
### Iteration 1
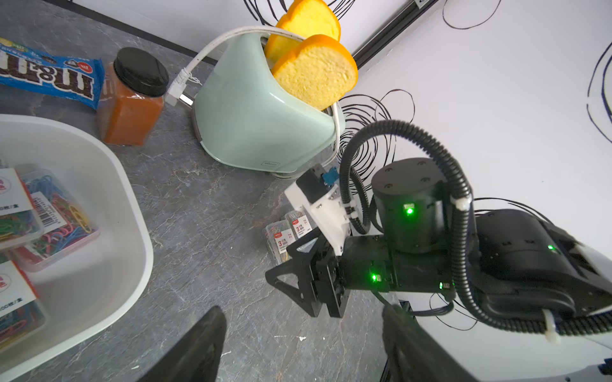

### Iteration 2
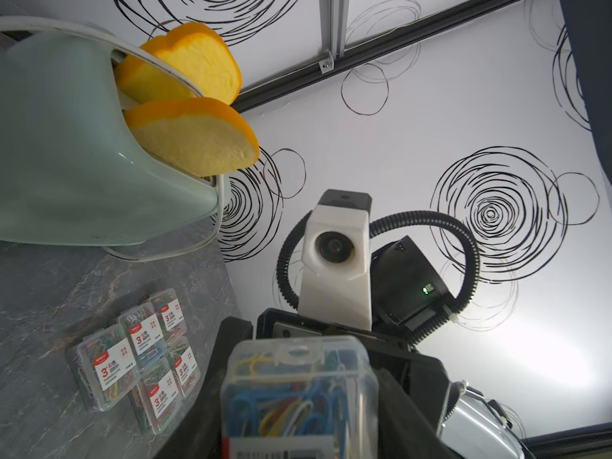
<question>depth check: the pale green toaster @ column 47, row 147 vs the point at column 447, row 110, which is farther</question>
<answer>point at column 447, row 110</answer>
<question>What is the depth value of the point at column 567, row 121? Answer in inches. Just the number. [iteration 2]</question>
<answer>26.1</answer>
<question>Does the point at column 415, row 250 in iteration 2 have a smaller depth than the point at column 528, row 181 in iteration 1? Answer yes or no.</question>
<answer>Yes.</answer>
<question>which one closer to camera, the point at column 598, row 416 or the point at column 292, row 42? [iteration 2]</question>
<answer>point at column 292, row 42</answer>
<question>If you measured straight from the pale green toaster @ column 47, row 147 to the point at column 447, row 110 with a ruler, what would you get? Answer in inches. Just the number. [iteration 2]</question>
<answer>30.3</answer>
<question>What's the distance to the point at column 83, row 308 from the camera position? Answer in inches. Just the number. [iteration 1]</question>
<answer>7.4</answer>
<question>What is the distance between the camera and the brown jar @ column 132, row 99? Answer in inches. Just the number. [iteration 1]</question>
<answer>8.2</answer>
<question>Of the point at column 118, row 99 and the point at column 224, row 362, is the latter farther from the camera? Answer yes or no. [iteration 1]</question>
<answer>Yes.</answer>
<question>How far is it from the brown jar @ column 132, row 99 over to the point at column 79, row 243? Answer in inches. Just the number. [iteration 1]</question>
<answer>5.3</answer>
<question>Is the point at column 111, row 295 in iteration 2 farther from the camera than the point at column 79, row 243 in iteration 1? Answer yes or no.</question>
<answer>Yes.</answer>
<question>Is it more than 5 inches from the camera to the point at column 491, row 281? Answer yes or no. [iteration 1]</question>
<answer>Yes.</answer>
